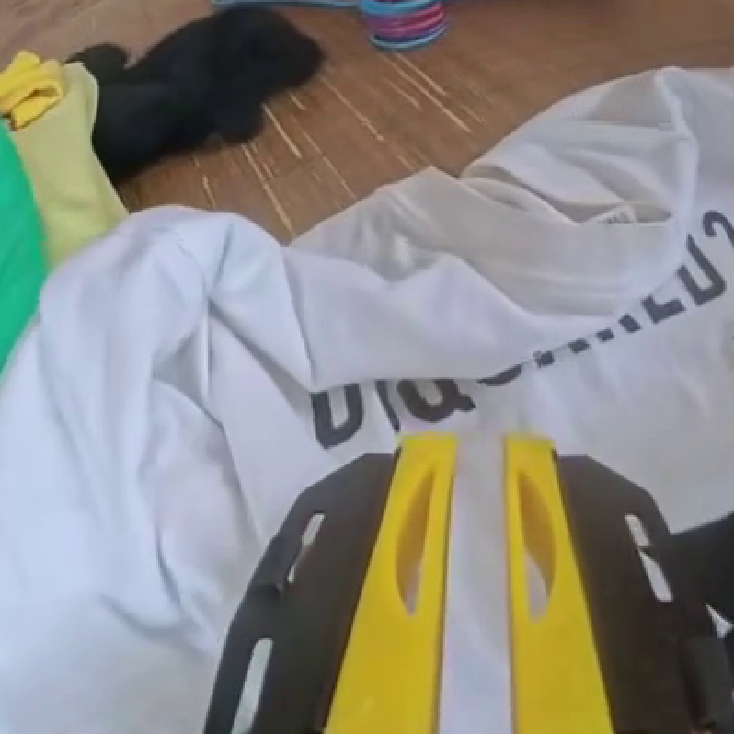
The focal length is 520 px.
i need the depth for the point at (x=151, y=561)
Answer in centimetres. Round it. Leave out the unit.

20

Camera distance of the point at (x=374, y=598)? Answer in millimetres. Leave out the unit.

79

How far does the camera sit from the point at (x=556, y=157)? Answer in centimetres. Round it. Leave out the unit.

33

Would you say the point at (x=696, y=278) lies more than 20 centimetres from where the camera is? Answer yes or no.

Yes.

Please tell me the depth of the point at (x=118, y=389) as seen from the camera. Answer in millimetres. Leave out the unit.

205

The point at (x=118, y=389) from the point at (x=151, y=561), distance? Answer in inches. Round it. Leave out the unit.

3

